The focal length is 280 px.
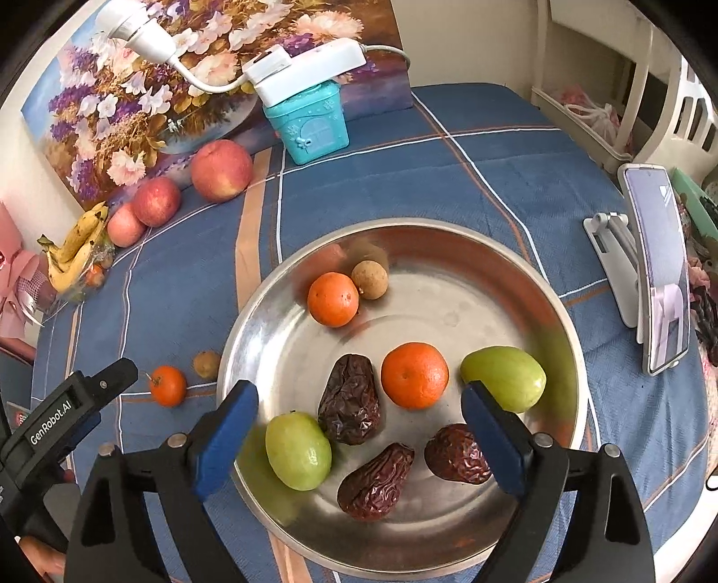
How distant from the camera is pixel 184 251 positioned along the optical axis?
26.5 cm

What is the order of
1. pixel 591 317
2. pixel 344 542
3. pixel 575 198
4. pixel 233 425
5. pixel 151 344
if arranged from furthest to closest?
1. pixel 151 344
2. pixel 575 198
3. pixel 591 317
4. pixel 344 542
5. pixel 233 425

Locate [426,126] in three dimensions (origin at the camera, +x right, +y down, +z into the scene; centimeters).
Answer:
(8.3, -22.2, 27.6)

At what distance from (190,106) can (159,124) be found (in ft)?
0.182

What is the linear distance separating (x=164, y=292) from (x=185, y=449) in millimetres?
257

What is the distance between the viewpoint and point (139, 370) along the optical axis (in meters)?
0.222

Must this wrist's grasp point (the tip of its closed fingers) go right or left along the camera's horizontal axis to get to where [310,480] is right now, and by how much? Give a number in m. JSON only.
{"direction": "left", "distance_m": 0.029}

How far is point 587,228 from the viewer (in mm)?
181

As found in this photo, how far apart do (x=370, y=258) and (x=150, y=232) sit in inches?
13.87

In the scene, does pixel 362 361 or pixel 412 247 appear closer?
pixel 362 361

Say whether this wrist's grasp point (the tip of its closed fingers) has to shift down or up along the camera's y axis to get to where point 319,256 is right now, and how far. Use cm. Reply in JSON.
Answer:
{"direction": "up", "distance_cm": 7.3}

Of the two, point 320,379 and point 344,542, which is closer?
point 344,542

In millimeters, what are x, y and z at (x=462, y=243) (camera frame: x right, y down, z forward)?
(70, -44, 172)

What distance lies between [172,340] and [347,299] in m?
0.186

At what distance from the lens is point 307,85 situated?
0.675ft

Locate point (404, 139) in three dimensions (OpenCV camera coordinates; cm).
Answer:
(5.3, -19.2, 26.8)

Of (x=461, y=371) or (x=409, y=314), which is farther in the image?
(x=409, y=314)

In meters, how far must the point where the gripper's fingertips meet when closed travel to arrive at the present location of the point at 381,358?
0.055

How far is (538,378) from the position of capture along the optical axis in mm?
124

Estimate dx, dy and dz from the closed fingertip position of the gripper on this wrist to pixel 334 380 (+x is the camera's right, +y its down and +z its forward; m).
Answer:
(-0.016, 0.008, 0.034)

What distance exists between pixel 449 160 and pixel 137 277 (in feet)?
1.318

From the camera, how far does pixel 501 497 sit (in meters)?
0.121

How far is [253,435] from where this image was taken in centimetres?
16.2

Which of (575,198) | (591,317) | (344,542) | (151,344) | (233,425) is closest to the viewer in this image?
(233,425)

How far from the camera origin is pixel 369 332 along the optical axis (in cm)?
19.1

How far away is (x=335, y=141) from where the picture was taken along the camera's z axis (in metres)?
0.272

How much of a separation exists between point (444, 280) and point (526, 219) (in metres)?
0.101
